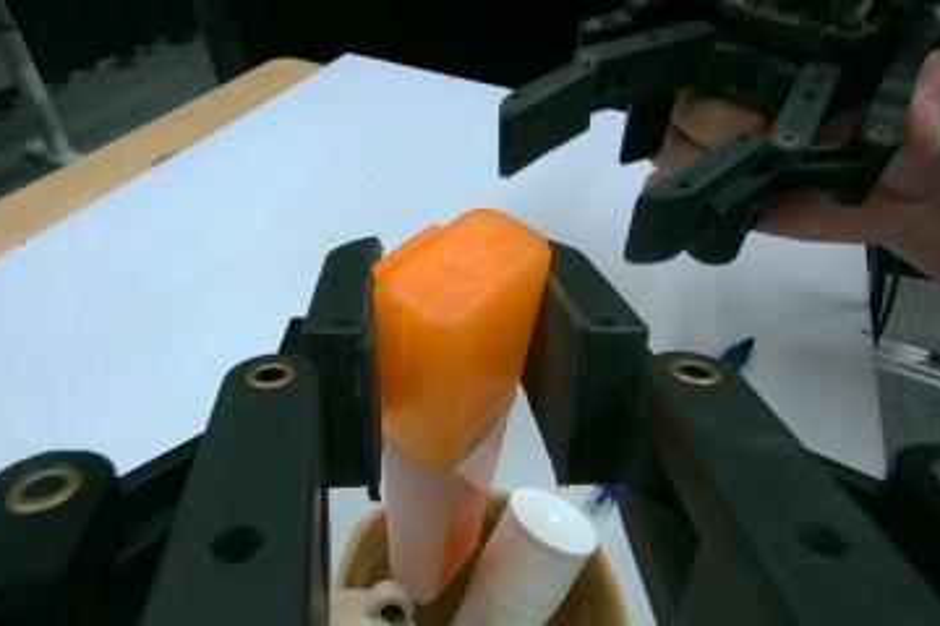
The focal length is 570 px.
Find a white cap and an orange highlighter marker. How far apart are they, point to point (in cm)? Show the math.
White cap: at (541, 543), depth ≈ 14.0 cm
Orange highlighter marker: at (460, 280), depth ≈ 8.7 cm
Gap in the image plane ≈ 6.7 cm
Depth gap = 14.0 − 8.7 = 5.3 cm
Distance = √(gap in the image plane² + depth gap²) = √(6.7² + 5.3²) = 8.5 cm
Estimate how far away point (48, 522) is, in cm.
5.5
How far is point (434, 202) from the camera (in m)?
0.42
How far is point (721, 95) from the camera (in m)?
0.20
